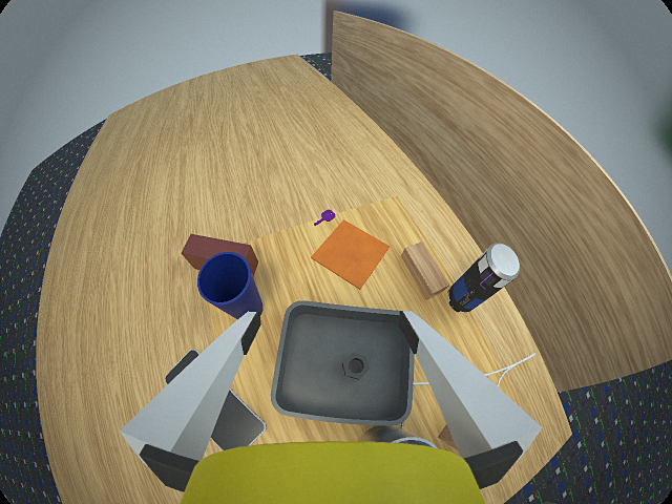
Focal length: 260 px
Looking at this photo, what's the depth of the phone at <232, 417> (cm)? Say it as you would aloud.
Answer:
twenty-seven centimetres
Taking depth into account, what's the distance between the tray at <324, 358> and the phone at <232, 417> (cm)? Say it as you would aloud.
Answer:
fifteen centimetres
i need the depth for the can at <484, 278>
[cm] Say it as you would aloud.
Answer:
twenty-eight centimetres
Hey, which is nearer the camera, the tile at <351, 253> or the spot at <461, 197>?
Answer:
the tile at <351, 253>
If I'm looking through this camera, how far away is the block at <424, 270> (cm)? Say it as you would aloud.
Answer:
thirty-eight centimetres
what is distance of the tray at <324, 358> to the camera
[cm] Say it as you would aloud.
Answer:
thirty-three centimetres
